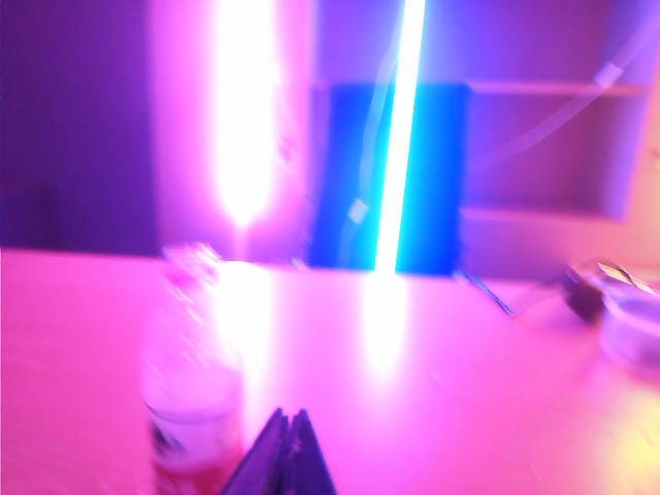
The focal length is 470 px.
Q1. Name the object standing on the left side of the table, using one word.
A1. Bottle

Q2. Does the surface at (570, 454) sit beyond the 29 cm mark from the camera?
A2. yes

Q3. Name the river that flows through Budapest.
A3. The Danube

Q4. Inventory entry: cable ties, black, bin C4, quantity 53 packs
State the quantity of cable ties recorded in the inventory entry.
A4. The entry records 53 packs of cable ties.

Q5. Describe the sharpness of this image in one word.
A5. Blurry

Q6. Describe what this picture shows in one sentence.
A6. A blurry view of a table under pink and blue light, with a clear bottle at the left, a dark gripper at the bottom, a round container at the right, and two bright glowing tubes and shelves behind.

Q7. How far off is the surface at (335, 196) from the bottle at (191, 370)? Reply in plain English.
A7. The straight-line distance between the bottle at (191, 370) and the surface at (335, 196) is 112.0 cm.

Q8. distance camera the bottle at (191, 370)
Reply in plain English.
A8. In camera coordinates, the bottle at (191, 370) has a depth of 29.5 cm.

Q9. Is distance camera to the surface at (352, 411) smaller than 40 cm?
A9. no

